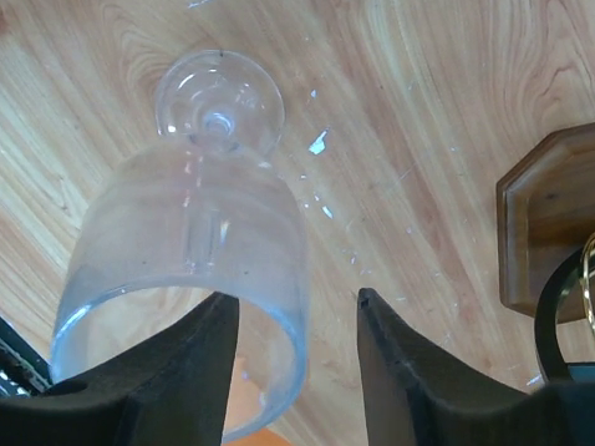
> If you measured straight from point (553, 369) to point (44, 6) with a ruler, what would you get?
295mm.
> Please give distance of point (594, 166) from point (294, 40).
189mm.
> Where along the depth axis is point (294, 40), counting from the camera?
257mm.
> Which of these two is further from the camera: point (44, 6), point (553, 369)?
Point (44, 6).
> What depth would a depth sensor at the camera report for point (594, 166)?
279mm.
> how far is it point (492, 328) to point (416, 157)
144mm.
> Which of the two, point (492, 328) or point (416, 157), is further from the camera?
Point (492, 328).
